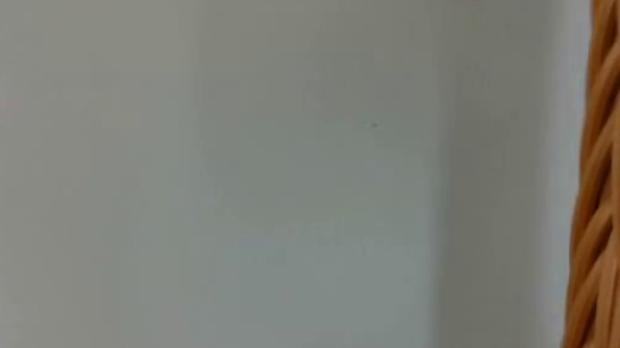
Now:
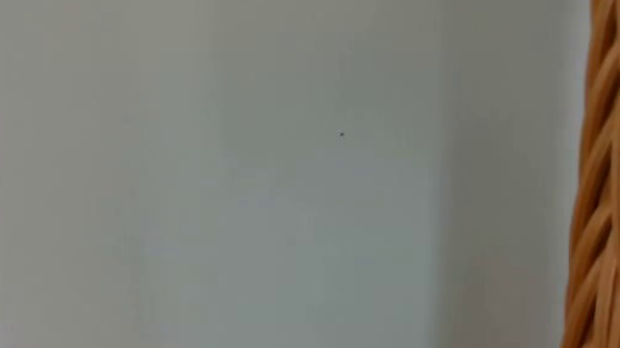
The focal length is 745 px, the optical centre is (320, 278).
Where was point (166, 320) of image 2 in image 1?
[196, 296]
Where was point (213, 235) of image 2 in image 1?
[248, 214]
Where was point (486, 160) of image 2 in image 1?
[511, 157]
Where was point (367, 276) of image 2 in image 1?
[390, 264]
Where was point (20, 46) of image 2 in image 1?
[77, 13]
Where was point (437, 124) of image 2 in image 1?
[468, 119]
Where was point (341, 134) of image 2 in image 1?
[377, 122]
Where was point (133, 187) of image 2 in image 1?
[174, 162]
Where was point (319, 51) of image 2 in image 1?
[362, 39]
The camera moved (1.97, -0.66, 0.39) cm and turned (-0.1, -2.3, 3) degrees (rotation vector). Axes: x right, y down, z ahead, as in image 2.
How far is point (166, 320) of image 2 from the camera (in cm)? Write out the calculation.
In image 1: (196, 296)
Lens distortion: small
Without the rotation = (196, 296) rotated by (0.1, 2.3, -3) degrees = (228, 300)
Shift in x = 228 − 166 = 62 px
Pixels from centre = 228 − 320 = -92 px
Depth = (focal length × move right − pixels from centre × move ahead) ÷ shift = (745 × 1.97 − (-92) × 0.39) ÷ 62 = (1467.65 − (-35.88)) ÷ 62 = 1503.53 ÷ 62 = 24.3 cm
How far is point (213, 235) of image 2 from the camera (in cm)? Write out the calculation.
In image 1: (248, 214)
Lens distortion: small
Without the rotation = (248, 214) rotated by (0.1, 2.3, -3) degrees = (275, 216)
Shift in x = 275 − 213 = 62 px
Pixels from centre = 275 − 320 = -45 px
Depth = (focal length × move right − pixels from centre × move ahead) ÷ shift = (745 × 1.97 − (-45) × 0.39) ÷ 62 = (1467.65 − (-17.55)) ÷ 62 = 1485.2 ÷ 62 = 24.0 cm
